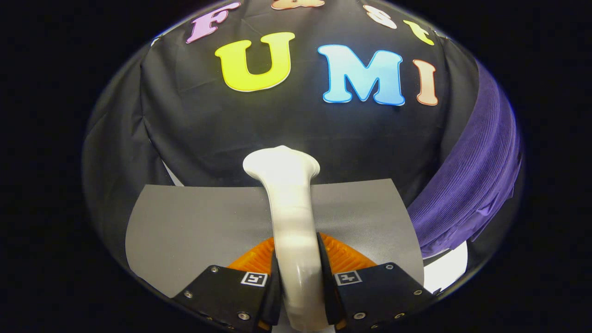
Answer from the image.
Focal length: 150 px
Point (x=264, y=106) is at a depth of fifty-three centimetres.
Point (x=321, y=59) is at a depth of forty-one centimetres.
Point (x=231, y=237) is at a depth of fifteen centimetres.
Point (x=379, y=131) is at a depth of sixty centimetres.
